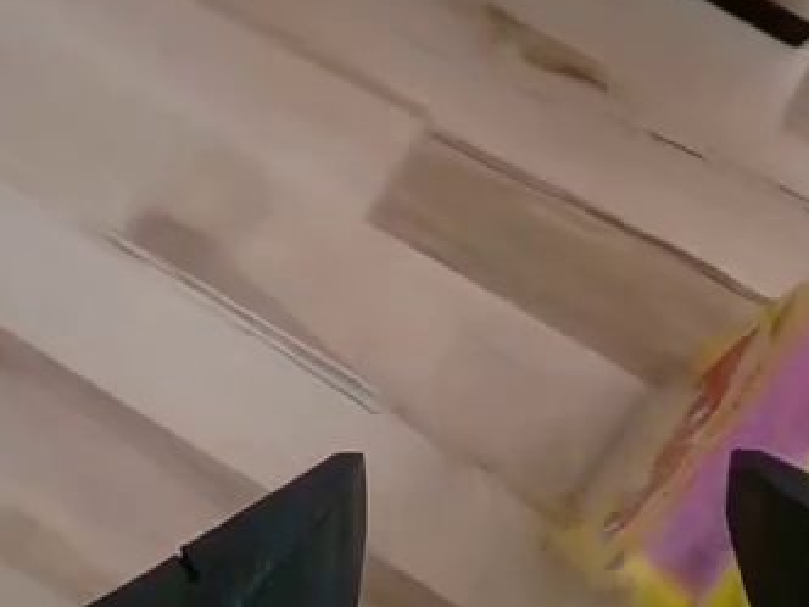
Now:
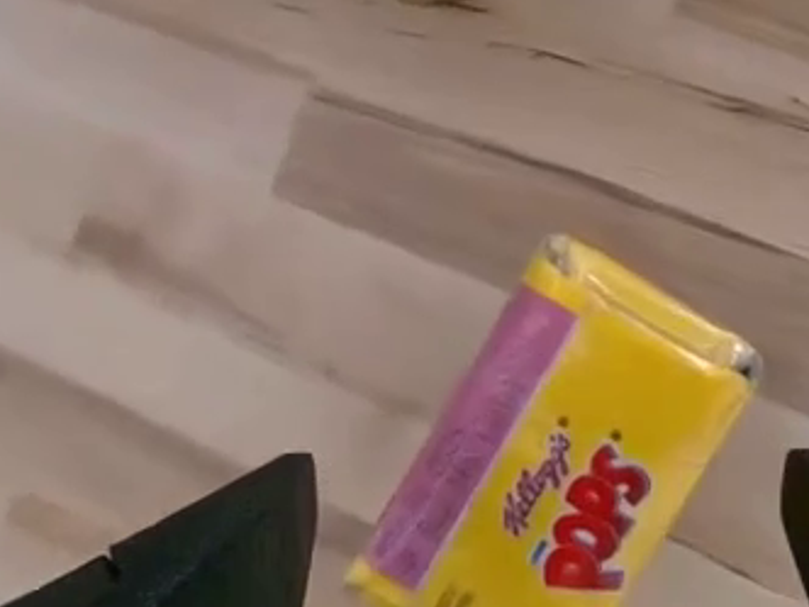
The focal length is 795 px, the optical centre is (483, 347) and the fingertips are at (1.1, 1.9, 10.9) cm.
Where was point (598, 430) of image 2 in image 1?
out of view
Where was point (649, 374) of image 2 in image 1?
out of view
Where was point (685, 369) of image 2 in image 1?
out of view
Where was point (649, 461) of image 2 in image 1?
out of view
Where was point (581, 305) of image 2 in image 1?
out of view
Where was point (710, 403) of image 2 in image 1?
out of view
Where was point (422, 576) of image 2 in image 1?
[712, 578]
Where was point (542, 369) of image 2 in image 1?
out of view
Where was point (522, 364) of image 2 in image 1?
out of view
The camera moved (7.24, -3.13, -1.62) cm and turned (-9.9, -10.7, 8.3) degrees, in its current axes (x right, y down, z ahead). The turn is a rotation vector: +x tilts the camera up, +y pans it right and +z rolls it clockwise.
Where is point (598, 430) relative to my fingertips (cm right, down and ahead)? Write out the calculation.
Same point in image 1: out of view, so can't triangulate
Depth ~ 12.6 cm
Right of the camera = (x - centre x) * depth / focal length = (598 - 483) * 12.6 / 795 = 1.8 cm
Down from the camera = (y - centre y) * depth / focal length = (430 - 347) * 12.6 / 795 = 1.3 cm
Offset = (right, down, depth) - fingertips = (1.8, 1.3, 12.6) - (1.1, 1.9, 10.9) = (0.7, -0.6, 1.7) cm
Between the fingers? no
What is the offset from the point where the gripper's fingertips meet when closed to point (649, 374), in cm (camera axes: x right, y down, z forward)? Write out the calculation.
Same point in image 1: out of view, so can't triangulate
Depth ~ 12.5 cm
Right of the camera = (x - centre x) * depth / focal length = (649 - 483) * 12.5 / 795 = 2.6 cm
Down from the camera = (y - centre y) * depth / focal length = (374 - 347) * 12.5 / 795 = 0.4 cm
Offset = (right, down, depth) - fingertips = (2.6, 0.4, 12.5) - (1.1, 1.9, 10.9) = (1.5, -1.5, 1.6) cm
Between the fingers? no
